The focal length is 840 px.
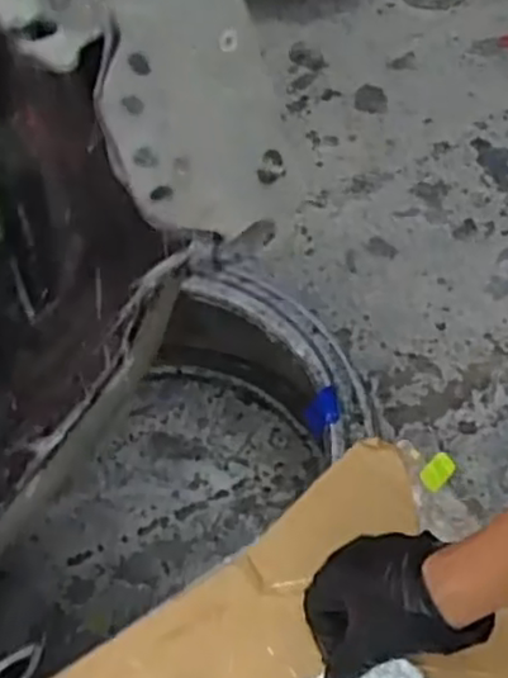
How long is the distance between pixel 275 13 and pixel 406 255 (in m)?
0.727

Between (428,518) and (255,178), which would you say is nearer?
(255,178)

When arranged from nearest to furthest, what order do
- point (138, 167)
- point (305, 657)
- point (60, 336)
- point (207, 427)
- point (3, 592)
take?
point (138, 167) < point (305, 657) < point (60, 336) < point (3, 592) < point (207, 427)

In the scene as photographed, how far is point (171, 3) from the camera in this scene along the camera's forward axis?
1.294 feet

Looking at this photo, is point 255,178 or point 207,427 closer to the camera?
point 255,178

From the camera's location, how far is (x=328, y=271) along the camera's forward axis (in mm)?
1445

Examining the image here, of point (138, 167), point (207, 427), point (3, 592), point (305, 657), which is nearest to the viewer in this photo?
point (138, 167)

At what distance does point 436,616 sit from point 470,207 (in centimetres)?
115.9

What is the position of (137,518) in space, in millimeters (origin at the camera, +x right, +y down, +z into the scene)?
(-162, 251, 1232)

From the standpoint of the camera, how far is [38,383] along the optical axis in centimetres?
82.0

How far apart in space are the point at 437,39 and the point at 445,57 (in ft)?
0.227

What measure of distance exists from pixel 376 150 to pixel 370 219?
20.5 centimetres

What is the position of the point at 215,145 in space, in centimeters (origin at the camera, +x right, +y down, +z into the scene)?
(-2.0, -10.4, 44.5)

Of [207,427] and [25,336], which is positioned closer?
[25,336]

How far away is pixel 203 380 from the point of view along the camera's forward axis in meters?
1.339

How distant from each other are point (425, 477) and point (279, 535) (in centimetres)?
12.3

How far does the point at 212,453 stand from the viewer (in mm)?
1280

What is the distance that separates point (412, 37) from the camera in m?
1.837

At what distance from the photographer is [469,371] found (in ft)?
4.320

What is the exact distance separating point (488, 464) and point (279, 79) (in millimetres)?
942

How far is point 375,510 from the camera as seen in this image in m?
0.613

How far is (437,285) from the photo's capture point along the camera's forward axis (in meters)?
1.419

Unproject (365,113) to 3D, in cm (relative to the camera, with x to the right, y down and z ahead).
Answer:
(23.0, -46.6, 169.7)
